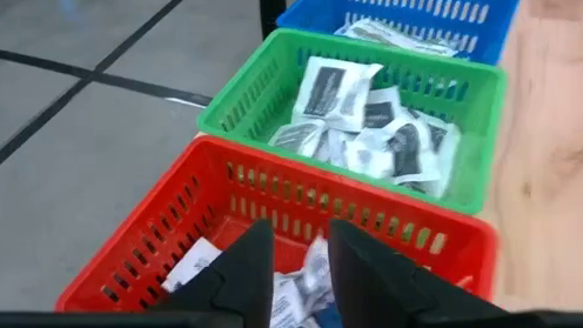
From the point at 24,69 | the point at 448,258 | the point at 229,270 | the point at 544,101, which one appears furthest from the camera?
the point at 24,69

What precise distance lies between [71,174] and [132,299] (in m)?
1.502

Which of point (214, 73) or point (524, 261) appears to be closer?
point (524, 261)

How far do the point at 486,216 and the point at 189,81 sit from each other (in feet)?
5.777

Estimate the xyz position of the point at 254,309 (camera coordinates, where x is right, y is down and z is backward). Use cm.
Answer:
(-0.6, 2.5, -6.4)

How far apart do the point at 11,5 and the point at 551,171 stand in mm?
3345

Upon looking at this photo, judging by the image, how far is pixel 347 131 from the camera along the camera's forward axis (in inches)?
9.77

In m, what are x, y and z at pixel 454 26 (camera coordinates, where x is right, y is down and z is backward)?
(0.135, -0.115, -0.327)

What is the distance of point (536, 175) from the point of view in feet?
0.830

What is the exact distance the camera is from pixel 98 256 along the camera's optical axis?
0.526ft

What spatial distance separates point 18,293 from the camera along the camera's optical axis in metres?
1.126

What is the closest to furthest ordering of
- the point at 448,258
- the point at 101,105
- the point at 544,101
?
1. the point at 448,258
2. the point at 544,101
3. the point at 101,105

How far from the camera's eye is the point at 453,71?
241 mm

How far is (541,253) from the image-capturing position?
8.52 inches

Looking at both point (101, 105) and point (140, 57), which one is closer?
point (101, 105)

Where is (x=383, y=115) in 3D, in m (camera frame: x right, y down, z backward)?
(0.060, -0.032, -0.257)

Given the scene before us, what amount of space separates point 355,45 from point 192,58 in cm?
186.3

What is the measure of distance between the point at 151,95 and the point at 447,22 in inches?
65.31

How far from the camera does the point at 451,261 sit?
0.584 ft

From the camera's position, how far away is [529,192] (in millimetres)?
244

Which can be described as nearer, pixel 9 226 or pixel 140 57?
pixel 9 226

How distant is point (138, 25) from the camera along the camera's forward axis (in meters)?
2.243

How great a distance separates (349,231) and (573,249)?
0.189 m
